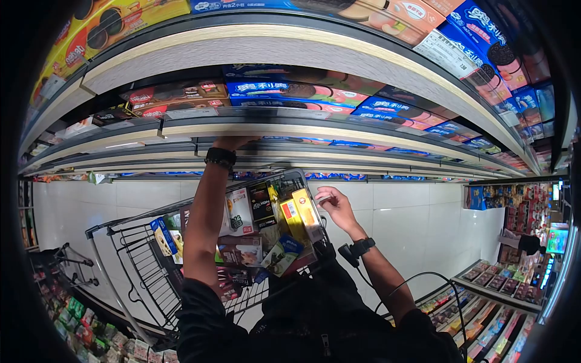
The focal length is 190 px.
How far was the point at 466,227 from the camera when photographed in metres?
1.873

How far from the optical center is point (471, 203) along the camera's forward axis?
1.670 meters

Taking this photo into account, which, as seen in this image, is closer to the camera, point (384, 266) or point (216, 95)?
point (216, 95)

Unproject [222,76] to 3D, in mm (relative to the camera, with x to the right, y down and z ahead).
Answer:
(-102, -139, 195)

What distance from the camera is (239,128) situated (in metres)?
0.311

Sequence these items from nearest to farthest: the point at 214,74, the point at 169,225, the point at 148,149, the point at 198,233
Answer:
the point at 214,74
the point at 198,233
the point at 148,149
the point at 169,225

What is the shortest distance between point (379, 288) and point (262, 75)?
487mm

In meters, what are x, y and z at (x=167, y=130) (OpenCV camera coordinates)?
(-0.254, -0.103, 0.275)

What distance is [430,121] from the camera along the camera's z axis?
0.308 meters

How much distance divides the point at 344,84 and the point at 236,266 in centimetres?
69.8

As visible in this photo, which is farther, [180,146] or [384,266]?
[180,146]

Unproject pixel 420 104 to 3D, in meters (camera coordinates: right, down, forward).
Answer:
(0.200, -0.136, 0.246)

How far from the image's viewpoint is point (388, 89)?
0.725 feet

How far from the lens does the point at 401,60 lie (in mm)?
118

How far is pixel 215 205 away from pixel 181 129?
159 mm

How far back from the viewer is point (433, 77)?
0.127 meters

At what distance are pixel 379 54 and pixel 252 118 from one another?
245 millimetres

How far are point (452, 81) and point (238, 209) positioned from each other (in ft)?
2.174

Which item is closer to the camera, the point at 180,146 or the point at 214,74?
the point at 214,74

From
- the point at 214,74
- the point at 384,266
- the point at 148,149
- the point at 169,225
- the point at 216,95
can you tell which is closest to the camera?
the point at 214,74

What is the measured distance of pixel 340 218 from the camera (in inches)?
17.63

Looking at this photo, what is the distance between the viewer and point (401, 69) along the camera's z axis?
123 mm

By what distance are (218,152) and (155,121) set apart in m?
0.158
